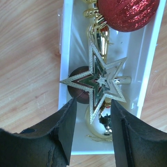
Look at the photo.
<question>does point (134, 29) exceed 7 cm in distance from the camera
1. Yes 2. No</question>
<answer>1</answer>
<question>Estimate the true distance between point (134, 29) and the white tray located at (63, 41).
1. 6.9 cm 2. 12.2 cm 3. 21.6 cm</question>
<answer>1</answer>
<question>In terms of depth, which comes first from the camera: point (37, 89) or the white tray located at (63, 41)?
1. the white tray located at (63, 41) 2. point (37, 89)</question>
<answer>1</answer>
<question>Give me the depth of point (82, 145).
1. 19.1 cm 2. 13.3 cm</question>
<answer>1</answer>
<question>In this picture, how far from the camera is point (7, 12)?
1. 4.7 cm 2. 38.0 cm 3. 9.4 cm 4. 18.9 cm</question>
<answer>4</answer>
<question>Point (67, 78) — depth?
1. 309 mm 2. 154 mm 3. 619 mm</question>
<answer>2</answer>
